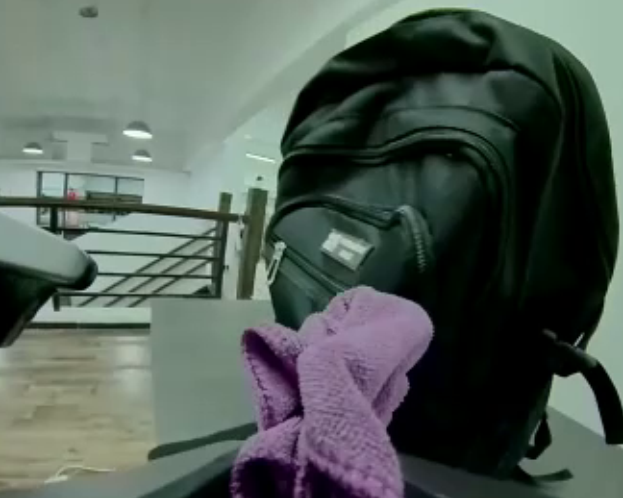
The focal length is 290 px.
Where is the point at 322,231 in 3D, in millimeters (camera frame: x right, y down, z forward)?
(10, -17, 287)

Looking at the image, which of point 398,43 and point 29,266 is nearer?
point 29,266

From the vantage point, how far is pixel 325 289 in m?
0.24

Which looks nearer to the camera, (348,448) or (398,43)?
(348,448)

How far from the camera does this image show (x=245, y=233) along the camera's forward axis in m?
2.64

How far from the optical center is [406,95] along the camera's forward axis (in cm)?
24.1

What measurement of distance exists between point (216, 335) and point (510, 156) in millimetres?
658

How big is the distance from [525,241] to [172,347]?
614 mm

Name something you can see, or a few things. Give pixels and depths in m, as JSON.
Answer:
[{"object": "cloth", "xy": [331, 422], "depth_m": 0.066}, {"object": "backpack", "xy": [475, 208], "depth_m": 0.150}]

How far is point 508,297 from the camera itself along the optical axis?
0.17m

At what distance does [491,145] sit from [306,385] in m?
0.16

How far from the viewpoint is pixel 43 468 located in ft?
2.24

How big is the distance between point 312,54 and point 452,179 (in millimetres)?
2057

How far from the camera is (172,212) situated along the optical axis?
7.504 ft

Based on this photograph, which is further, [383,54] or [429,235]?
[383,54]

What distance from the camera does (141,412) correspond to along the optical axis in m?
1.23

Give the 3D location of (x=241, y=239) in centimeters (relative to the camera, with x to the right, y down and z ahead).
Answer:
(-65.2, -9.9, 267.5)

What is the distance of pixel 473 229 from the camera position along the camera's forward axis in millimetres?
155
